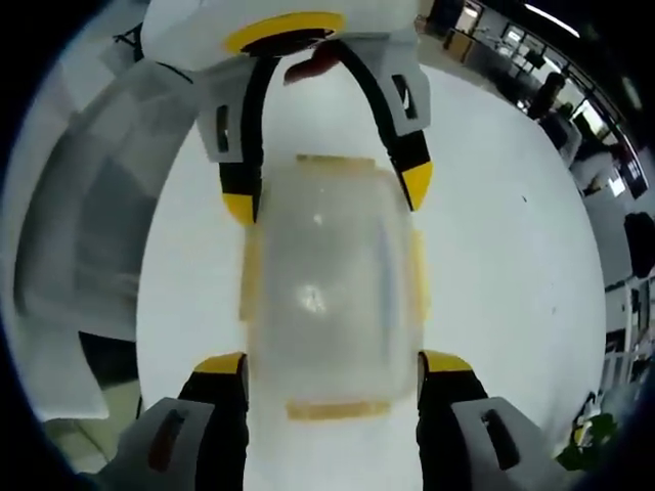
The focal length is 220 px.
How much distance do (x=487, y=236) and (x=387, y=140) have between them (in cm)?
22.1

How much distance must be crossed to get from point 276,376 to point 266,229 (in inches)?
4.93

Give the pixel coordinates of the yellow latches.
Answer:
(249, 286)

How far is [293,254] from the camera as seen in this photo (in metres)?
0.180

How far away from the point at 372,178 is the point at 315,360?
0.591ft

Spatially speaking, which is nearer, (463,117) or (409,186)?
(409,186)

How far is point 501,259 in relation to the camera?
224 millimetres

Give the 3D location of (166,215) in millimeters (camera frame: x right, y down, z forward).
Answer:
(-198, -43, 205)

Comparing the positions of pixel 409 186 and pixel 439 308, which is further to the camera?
pixel 439 308

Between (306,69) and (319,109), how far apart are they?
0.196m

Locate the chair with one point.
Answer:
(82,235)

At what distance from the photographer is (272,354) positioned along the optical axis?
15.8 cm

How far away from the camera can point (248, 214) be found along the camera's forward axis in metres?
0.144

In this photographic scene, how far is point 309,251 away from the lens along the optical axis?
183 mm

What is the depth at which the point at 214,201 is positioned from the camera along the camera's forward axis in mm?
215

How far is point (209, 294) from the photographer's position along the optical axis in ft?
0.601

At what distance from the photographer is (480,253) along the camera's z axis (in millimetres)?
223

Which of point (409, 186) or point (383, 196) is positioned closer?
point (409, 186)

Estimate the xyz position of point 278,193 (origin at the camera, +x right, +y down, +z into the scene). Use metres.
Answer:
(-0.048, -0.053, 0.192)
